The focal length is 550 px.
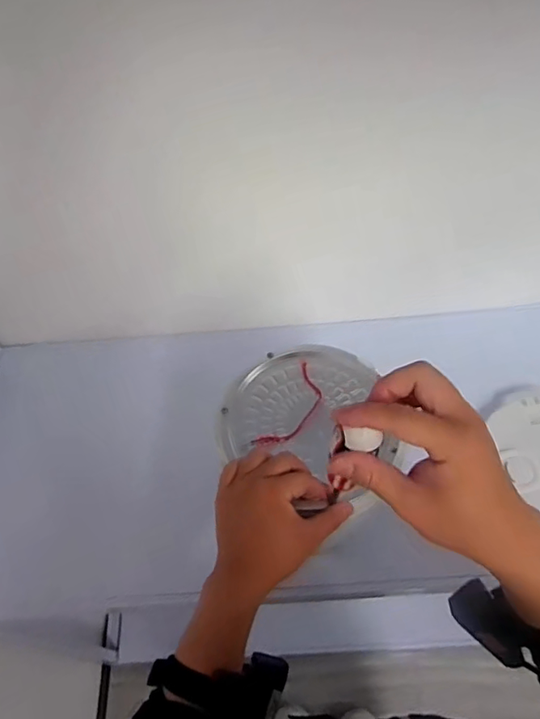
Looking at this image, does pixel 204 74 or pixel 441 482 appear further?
pixel 204 74

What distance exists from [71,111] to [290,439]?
0.519m

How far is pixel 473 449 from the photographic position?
346 millimetres

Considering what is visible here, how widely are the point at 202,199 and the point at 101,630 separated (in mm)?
1207

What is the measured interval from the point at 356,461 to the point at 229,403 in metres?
0.256

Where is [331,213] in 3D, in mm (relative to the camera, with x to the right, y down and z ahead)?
(92, -219, 829)

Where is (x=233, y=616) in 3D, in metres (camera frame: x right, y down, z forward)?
(-0.031, 0.217, 0.464)

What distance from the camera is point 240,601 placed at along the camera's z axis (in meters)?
0.469

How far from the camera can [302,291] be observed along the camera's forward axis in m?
0.852

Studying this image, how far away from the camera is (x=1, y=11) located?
25.30 inches

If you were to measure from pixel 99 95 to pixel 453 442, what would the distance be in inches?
25.60

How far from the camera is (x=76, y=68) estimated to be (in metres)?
0.705

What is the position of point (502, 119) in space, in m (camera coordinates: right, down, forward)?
(0.309, -0.320, 0.735)

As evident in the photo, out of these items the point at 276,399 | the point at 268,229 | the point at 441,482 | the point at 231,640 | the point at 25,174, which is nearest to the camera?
the point at 441,482

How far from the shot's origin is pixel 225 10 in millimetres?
725

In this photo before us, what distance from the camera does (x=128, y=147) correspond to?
2.522 ft

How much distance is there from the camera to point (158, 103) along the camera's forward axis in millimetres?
750

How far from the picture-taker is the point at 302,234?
0.835 m

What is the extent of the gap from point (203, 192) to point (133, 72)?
17.7 centimetres

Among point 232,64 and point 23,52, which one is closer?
point 23,52

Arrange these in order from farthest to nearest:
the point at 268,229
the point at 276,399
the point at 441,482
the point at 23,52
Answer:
the point at 268,229
the point at 23,52
the point at 276,399
the point at 441,482

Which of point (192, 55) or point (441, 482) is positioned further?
point (192, 55)

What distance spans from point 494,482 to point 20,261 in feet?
2.278
